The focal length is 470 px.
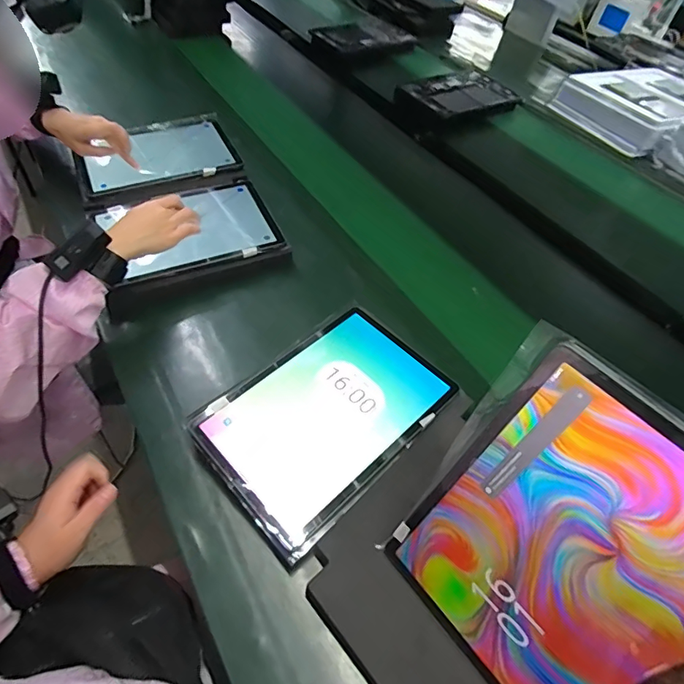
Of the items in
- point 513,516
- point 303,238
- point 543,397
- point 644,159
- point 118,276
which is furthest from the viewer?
point 644,159

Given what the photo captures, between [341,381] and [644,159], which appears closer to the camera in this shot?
[341,381]

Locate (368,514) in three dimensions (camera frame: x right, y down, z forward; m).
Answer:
(0.023, 0.162, 0.451)

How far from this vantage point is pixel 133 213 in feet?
1.84

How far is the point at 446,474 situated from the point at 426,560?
0.09 m

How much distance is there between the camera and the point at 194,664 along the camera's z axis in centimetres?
44.6

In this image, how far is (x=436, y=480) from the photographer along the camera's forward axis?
0.37m

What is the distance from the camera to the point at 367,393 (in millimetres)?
525

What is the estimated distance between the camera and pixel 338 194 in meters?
0.84

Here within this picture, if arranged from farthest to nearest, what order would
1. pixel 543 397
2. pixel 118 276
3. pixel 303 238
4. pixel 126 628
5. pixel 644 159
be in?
pixel 644 159, pixel 303 238, pixel 118 276, pixel 126 628, pixel 543 397

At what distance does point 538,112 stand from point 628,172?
0.784ft

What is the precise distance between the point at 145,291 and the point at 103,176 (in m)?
0.26

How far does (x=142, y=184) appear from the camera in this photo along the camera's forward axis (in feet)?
2.33

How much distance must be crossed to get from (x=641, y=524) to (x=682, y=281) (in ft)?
1.96

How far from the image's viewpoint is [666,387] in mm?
812

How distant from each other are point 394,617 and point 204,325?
391mm

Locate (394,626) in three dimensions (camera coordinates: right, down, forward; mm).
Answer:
(44, 247, 424)

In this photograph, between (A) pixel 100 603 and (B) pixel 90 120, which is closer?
(A) pixel 100 603

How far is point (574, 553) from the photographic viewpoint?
1.037 ft

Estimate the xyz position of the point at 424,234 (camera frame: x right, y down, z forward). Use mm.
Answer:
(148, -199, 870)

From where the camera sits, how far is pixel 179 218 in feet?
1.94

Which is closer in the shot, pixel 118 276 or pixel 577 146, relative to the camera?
pixel 118 276

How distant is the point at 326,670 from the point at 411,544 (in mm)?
123
